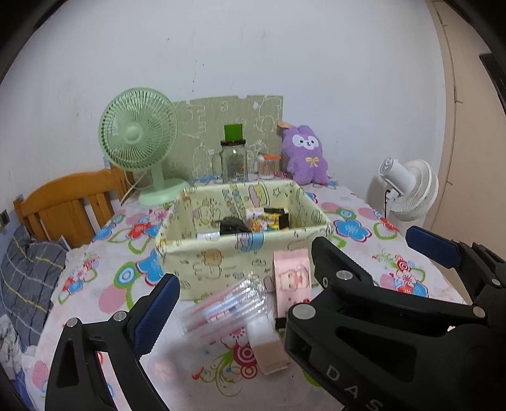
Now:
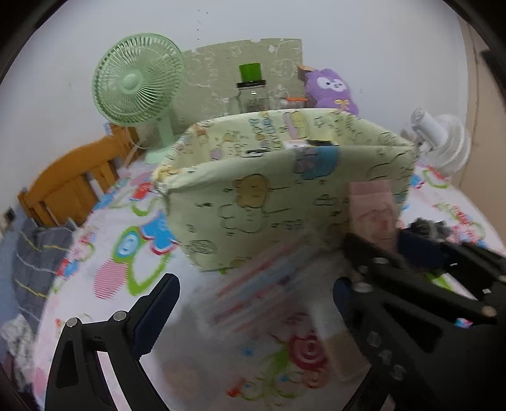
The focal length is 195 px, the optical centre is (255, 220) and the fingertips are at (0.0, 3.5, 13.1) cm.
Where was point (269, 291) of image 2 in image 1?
[223, 315]
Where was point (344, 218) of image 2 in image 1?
[272, 274]
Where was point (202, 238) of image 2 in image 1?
[183, 280]
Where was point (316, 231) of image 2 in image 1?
[254, 280]
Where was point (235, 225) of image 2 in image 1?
[203, 274]
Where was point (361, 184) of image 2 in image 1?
[283, 253]
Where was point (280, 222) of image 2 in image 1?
[230, 274]
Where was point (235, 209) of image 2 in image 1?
[202, 266]
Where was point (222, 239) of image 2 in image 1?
[194, 282]
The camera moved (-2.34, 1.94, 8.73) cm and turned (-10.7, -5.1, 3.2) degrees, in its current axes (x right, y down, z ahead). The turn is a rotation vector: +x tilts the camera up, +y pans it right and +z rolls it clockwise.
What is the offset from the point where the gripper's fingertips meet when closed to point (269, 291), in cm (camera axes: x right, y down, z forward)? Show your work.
In image 1: (223, 315)
Lens distortion: too large to triangulate
Depth: about 11.5 cm
Right of the camera: about 0.9 cm
Down from the camera: about 4.4 cm
From the fingertips = (right, down, depth) - fingertips = (0.9, 4.4, 11.5) - (0.0, 3.5, 13.1) = (0.9, 0.9, -1.6) cm
Between the fingers? yes
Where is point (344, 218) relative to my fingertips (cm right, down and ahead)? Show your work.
In image 1: (272, 274)
Lens distortion: too large to triangulate
Depth: about 13.8 cm
Right of the camera: about 6.9 cm
Down from the camera: about -0.2 cm
From the fingertips = (right, down, depth) - fingertips = (6.9, -0.2, 13.8) - (0.0, 3.5, 13.1) = (6.9, -3.7, 0.7) cm
Between the fingers? no
